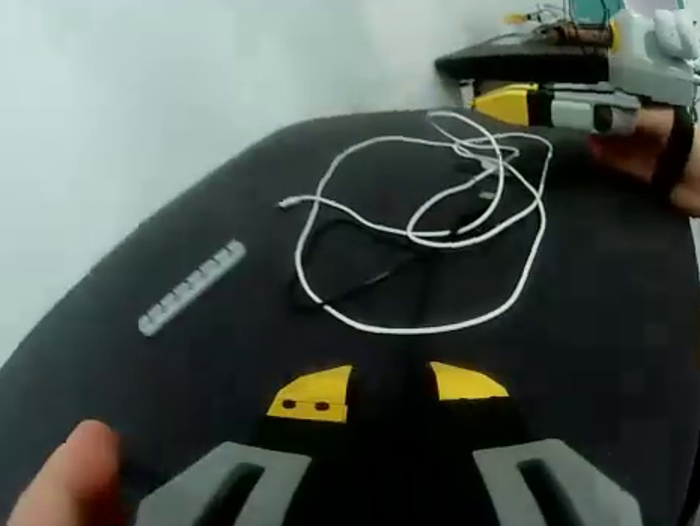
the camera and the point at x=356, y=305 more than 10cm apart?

yes

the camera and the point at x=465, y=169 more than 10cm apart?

yes

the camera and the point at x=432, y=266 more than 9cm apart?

yes

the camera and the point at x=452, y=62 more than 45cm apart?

yes

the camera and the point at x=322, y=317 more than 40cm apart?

no

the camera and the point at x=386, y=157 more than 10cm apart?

yes

